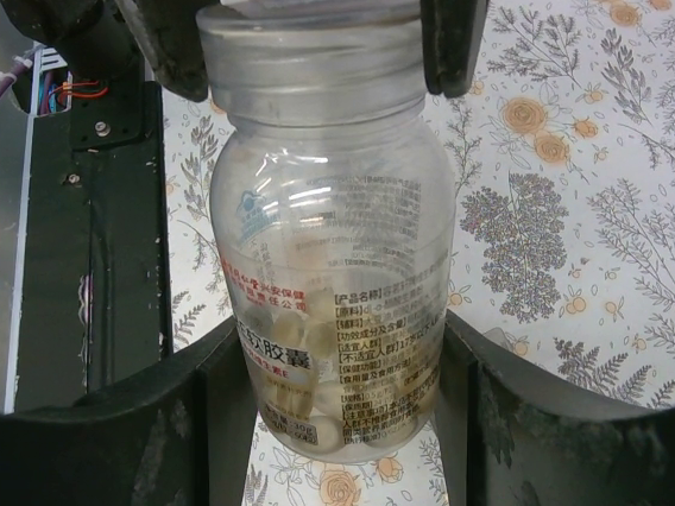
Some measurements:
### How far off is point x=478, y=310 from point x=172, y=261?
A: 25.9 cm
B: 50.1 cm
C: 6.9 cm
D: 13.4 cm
A: 25.9 cm

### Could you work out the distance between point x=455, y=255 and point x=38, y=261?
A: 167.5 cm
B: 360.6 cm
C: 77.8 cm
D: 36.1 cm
D: 36.1 cm

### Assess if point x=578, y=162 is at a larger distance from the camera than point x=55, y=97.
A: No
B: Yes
A: No

